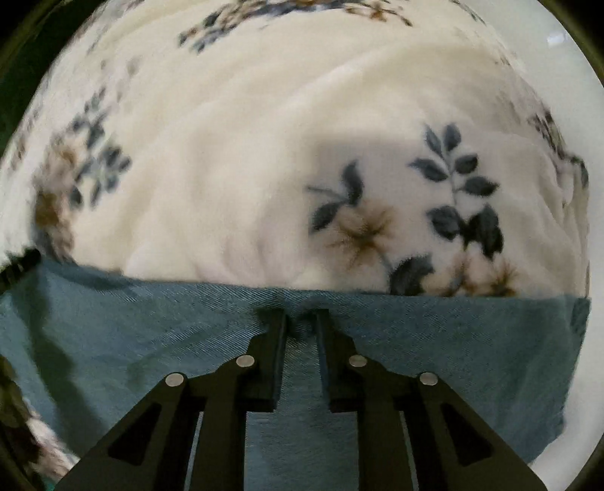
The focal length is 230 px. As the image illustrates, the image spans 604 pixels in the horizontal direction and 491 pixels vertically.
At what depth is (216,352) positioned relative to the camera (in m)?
0.108

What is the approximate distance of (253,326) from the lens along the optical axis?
110 millimetres

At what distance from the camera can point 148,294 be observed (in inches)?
4.40

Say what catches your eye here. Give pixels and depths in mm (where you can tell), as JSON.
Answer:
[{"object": "pants", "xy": [151, 321], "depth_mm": 111}, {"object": "floral blanket", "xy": [245, 151]}]

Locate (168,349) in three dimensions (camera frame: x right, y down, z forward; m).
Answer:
(-0.075, 0.053, 0.110)

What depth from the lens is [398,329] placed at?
0.108 metres

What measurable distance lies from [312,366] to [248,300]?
0.155 feet

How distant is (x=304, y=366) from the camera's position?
0.111 m

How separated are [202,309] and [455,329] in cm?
13.9

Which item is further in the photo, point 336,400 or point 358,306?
point 358,306

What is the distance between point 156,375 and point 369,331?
0.421 feet

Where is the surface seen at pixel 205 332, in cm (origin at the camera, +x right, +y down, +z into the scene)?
(-4.9, 3.9, 11.0)

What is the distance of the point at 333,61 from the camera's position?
101mm

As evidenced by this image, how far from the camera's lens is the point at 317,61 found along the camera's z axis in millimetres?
102

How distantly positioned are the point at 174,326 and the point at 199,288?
0.092 ft

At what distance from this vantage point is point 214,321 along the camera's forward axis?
0.111 meters
